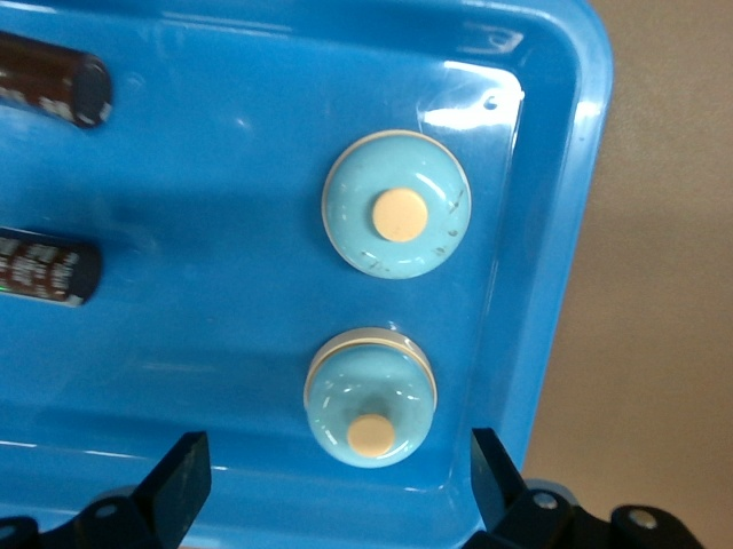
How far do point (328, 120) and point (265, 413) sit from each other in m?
0.15

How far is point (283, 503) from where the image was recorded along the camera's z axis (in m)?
0.23

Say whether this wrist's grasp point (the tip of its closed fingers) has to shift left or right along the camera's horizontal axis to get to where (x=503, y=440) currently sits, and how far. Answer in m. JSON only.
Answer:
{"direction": "right", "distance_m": 0.071}

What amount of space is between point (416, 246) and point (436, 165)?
32 mm

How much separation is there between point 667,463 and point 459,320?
14.3cm

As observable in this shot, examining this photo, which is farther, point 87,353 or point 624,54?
point 87,353

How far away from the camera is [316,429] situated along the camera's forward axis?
0.20m

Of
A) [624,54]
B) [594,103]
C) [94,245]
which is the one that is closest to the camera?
[594,103]

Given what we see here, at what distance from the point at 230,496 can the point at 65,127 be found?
0.20m

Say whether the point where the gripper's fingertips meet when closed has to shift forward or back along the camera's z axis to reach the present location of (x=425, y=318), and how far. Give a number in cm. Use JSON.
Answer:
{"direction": "forward", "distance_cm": 5.2}

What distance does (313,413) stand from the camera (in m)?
0.20

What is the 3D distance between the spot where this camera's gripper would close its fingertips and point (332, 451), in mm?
36

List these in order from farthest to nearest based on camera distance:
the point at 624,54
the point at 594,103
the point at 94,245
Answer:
1. the point at 94,245
2. the point at 624,54
3. the point at 594,103

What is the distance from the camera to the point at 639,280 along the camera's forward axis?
0.21 metres

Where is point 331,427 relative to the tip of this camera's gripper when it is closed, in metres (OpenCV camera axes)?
(-0.005, 0.005, 0.026)

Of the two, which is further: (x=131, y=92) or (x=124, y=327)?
(x=124, y=327)

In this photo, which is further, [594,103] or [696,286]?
[696,286]

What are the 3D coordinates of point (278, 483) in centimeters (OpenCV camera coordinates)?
(-4.9, 11.2, 23.8)

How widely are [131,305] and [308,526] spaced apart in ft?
0.47

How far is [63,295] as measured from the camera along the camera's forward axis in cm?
18.8

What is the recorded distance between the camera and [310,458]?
9.39 inches

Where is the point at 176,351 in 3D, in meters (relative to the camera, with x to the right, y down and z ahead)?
(-0.097, 0.038, 0.224)

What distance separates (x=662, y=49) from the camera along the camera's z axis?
18.6cm

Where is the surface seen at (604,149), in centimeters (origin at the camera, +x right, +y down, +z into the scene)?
(10.5, -5.7, 19.7)

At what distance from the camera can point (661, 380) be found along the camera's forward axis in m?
0.22

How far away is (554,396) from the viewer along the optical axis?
0.23 meters

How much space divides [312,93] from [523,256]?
0.376ft
